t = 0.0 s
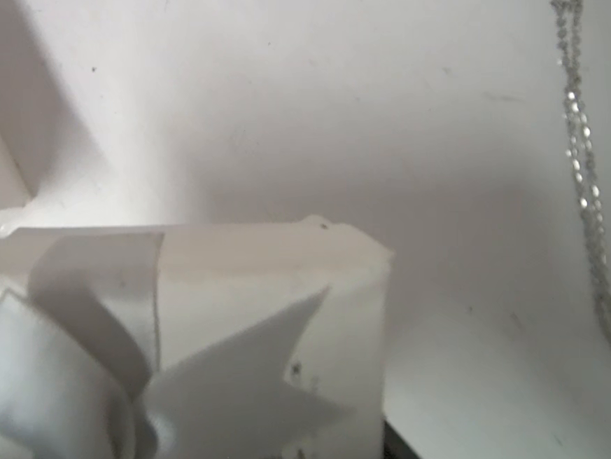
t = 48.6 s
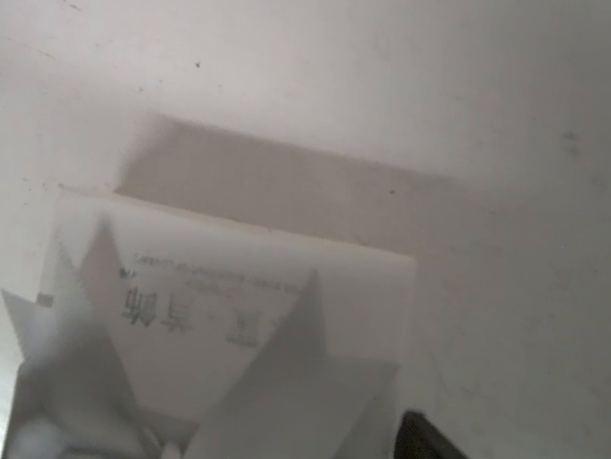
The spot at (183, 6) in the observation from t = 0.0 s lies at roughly 0.138 meters from the camera.
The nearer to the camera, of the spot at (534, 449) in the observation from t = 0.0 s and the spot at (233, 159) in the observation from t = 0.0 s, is the spot at (233, 159) in the observation from t = 0.0 s.
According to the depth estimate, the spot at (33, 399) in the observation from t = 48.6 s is 0.087 meters from the camera.
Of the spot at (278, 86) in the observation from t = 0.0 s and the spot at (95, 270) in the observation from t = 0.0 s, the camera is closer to the spot at (95, 270) in the observation from t = 0.0 s.
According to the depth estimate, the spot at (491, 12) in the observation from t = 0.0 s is 0.151 meters from the camera.
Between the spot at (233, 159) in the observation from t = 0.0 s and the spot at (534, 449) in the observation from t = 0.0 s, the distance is 0.118 meters.
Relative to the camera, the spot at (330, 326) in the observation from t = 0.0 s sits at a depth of 0.081 meters.
